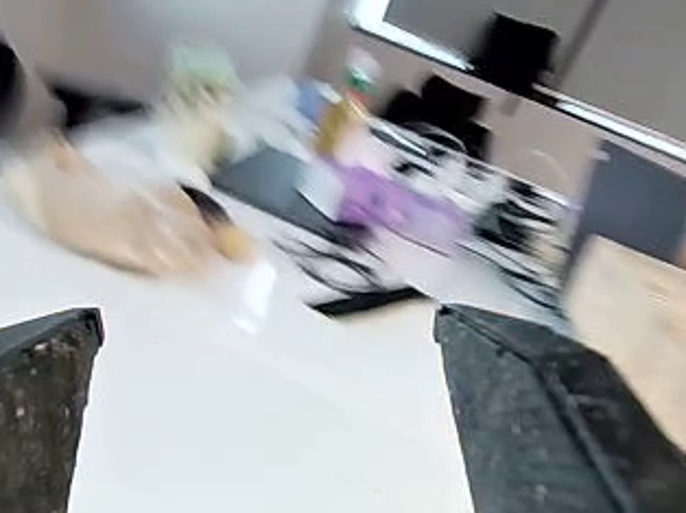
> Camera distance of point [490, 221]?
About 1.195 m from the camera.
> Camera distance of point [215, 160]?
About 0.926 m from the camera.
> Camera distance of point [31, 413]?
About 0.072 m from the camera.
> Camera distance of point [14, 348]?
About 0.071 m from the camera.
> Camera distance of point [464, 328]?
About 0.093 m from the camera.
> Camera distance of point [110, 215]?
About 0.574 m from the camera.
